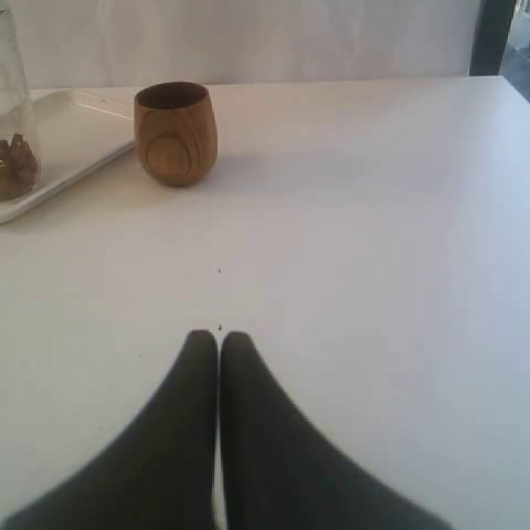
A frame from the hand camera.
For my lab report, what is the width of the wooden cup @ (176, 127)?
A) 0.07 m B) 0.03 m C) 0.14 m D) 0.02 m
A

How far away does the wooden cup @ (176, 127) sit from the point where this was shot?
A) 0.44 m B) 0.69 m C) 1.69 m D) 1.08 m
A

